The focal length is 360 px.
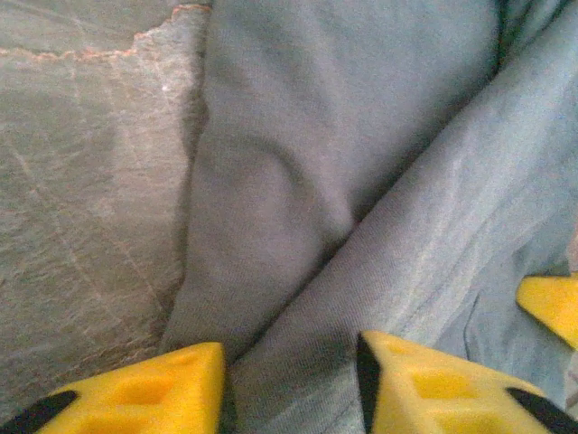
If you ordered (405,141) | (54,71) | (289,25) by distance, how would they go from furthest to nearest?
1. (405,141)
2. (289,25)
3. (54,71)

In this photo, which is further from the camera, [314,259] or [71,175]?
[314,259]

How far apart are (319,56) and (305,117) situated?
1.9cm

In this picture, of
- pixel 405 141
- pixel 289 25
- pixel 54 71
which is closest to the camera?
pixel 54 71

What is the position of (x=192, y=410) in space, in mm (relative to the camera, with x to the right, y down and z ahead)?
(-17, 36, 67)

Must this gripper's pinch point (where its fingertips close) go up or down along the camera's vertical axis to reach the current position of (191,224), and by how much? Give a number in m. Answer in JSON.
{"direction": "up", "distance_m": 0.033}

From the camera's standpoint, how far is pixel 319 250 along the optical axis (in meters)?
0.106

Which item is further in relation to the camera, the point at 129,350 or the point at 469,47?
the point at 469,47

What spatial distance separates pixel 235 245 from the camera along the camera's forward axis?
96mm

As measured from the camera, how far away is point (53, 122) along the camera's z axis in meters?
0.077

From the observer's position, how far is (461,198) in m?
0.118

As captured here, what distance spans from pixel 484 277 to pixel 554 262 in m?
0.074

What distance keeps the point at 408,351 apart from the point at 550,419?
1.11 inches

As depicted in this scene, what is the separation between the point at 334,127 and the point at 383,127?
0.073ft

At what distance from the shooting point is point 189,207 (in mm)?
96

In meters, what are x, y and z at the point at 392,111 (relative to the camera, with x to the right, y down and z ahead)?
(0.038, -0.037, 0.124)

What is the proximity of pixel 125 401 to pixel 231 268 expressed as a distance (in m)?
0.039

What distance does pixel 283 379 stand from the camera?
94 millimetres

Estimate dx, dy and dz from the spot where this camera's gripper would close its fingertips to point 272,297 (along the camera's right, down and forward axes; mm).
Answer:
(-5, -12, 6)

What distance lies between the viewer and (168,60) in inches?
3.44

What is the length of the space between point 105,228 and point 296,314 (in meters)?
0.054

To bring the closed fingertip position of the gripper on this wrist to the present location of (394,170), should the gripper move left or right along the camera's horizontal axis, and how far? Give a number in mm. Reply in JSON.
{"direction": "right", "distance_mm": 37}

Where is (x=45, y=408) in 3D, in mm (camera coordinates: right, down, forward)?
(-41, 33, 60)

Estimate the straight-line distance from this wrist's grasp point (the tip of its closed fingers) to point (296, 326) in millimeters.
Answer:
6

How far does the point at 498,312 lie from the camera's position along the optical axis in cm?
18.7

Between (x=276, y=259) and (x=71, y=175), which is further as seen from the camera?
(x=276, y=259)

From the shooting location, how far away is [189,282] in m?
0.096
